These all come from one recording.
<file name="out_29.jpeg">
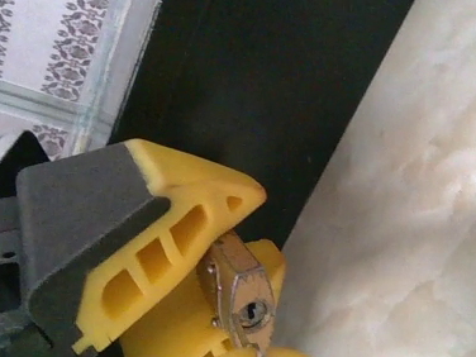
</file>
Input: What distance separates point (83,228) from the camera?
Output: 11.4 centimeters or so.
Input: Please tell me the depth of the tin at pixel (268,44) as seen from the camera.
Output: I'd estimate 18.1 centimeters.
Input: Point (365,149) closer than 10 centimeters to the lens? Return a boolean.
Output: false
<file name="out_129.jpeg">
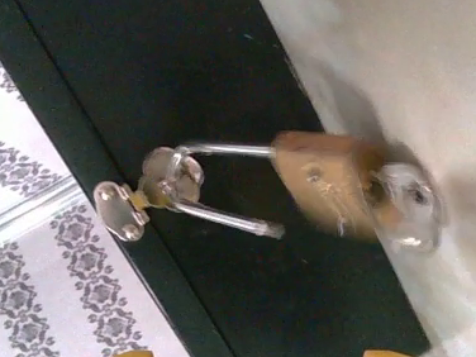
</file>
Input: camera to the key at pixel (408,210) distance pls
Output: About 11.3 centimeters.
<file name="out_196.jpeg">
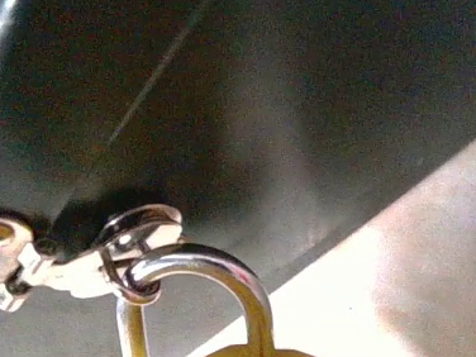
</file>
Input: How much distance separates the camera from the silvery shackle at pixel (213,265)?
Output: Estimated at 7.5 centimeters.
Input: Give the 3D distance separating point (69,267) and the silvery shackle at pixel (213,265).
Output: They're about 2.1 centimeters apart.
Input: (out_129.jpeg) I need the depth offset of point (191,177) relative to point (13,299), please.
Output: Close to -67.8 centimeters.
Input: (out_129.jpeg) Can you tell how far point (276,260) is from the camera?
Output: 18.7 centimeters from the camera.
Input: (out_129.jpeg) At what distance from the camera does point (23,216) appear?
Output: 86.6 centimeters.
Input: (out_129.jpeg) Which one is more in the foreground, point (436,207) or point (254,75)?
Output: Point (436,207) is closer to the camera.
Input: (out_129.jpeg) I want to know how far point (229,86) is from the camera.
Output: Close to 17.3 centimeters.
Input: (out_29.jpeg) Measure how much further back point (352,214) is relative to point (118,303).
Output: by 6.1 centimeters
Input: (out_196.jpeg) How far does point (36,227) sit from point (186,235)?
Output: The distance is about 2.7 centimeters.
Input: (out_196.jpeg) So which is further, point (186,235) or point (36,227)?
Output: The more distant is point (186,235).
